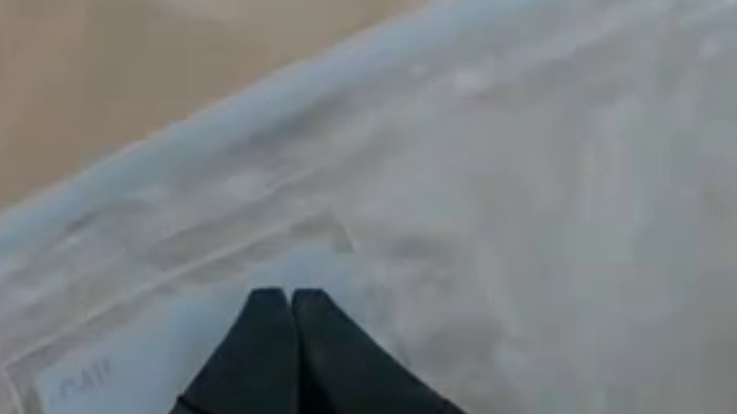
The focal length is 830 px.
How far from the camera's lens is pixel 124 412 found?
3.97 inches

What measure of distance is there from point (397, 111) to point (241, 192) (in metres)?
0.023

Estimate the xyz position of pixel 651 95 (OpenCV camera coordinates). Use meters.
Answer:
(0.035, -0.014, 0.113)

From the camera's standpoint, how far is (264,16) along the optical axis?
4.50 inches

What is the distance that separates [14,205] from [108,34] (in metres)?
0.028

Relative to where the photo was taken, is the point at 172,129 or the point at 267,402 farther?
the point at 172,129

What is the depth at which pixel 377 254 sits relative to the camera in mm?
108

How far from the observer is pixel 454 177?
0.111 meters

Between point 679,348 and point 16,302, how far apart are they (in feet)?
0.268

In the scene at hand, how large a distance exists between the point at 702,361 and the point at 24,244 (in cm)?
8.4

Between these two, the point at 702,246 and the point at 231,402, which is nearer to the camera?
the point at 231,402

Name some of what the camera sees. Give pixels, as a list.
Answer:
- clear bag (618, 169)

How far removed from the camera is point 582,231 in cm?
10.9

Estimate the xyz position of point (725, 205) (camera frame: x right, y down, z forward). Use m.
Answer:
(0.042, 0.000, 0.110)

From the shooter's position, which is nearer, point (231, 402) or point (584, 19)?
point (231, 402)

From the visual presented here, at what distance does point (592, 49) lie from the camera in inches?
4.53

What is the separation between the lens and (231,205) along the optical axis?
0.355 feet

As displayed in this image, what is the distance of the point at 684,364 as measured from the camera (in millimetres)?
105
